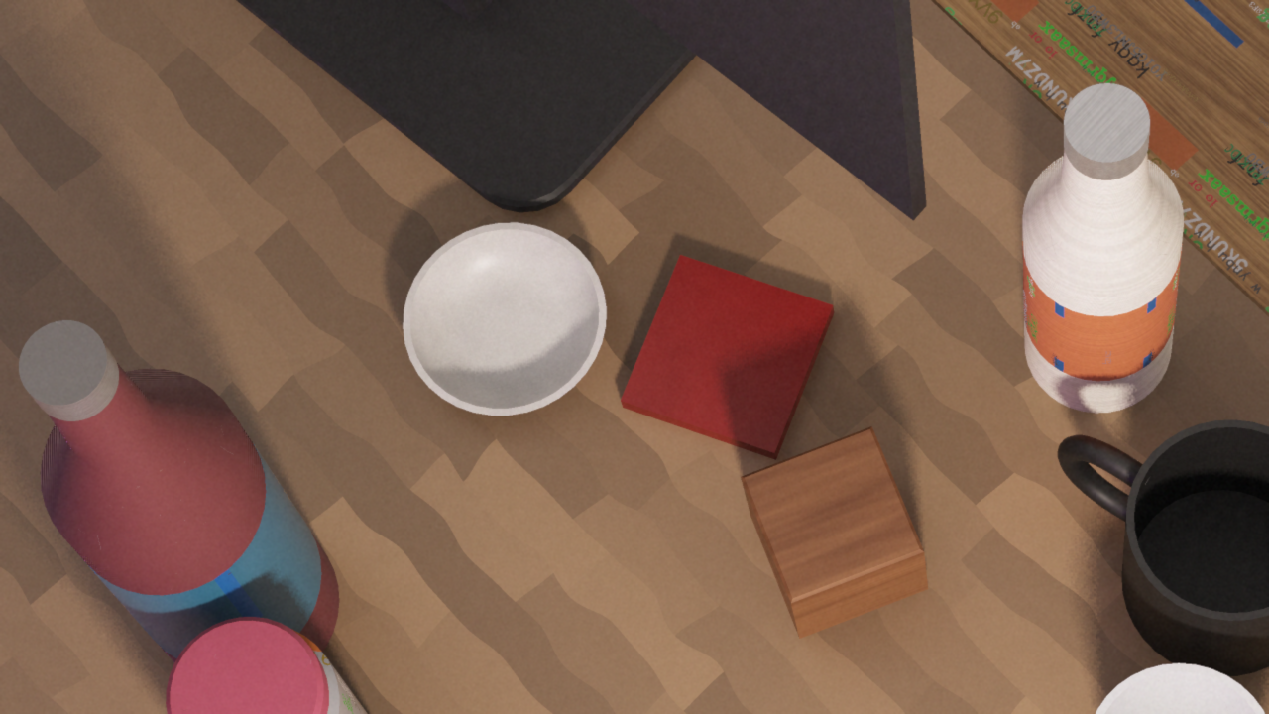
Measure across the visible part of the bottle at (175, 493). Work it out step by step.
True span ≈ 7.3 cm
Edge pixels: (81, 556), (252, 443)
Span in the image = √((252 - 81)² + (556 - 443)²) = 205 px
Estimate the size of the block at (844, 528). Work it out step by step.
True span ≈ 5.7 cm
Edge pixels: (768, 558), (905, 505)
Span in the image = √((905 - 768)² + (558 - 505)²) = 147 px
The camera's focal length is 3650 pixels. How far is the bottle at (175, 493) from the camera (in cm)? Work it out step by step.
Depth = focal length · true span / span in the image = 3650 · 7.3 / 205 = 130.0 cm
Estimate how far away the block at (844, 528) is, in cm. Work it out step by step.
Depth = focal length · true span / span in the image = 3650 · 5.7 / 147 = 141.5 cm
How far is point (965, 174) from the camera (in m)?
1.525
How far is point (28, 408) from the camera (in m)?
1.535
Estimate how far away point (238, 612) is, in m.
1.384
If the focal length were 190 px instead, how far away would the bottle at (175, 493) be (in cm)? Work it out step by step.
Depth = focal length · true span / span in the image = 190 · 7.3 / 205 = 6.8 cm
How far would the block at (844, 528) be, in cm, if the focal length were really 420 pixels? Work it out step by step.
Depth = focal length · true span / span in the image = 420 · 5.7 / 147 = 16.3 cm
